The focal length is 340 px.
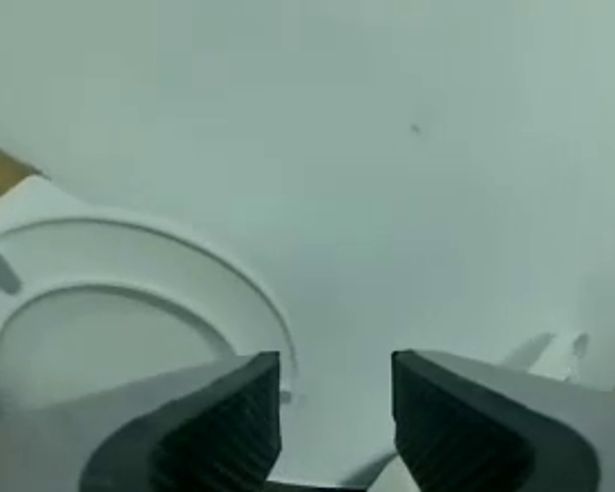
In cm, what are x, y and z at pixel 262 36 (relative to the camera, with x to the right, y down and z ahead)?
(-6.1, -26.3, 37.8)

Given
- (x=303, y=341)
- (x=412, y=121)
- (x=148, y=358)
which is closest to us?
(x=148, y=358)

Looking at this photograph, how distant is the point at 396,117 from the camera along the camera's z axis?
46.5cm

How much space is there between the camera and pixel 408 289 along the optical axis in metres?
0.63

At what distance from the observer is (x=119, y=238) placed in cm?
24.9

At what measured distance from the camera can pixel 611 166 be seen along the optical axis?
2.000 ft

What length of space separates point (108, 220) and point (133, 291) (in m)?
0.07

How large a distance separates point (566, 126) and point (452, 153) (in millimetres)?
284

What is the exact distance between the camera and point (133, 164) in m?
0.43

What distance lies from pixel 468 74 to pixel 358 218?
29.1 cm

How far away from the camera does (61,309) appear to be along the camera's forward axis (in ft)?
0.86

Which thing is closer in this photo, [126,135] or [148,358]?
[148,358]

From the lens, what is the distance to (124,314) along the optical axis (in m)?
0.28

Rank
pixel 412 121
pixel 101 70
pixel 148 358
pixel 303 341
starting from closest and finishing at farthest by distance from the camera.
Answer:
1. pixel 148 358
2. pixel 101 70
3. pixel 412 121
4. pixel 303 341

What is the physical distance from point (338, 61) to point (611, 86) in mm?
619

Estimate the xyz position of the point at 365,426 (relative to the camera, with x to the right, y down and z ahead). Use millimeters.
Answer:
(139, 458, 812)

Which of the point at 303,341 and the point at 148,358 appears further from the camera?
the point at 303,341

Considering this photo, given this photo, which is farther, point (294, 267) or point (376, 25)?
point (294, 267)

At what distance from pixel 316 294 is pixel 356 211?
0.16 meters

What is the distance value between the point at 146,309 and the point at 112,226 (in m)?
0.08

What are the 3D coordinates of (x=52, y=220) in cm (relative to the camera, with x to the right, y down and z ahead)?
(-19.4, -1.4, 22.7)

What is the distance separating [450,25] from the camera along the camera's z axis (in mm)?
406

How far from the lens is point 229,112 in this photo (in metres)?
0.42
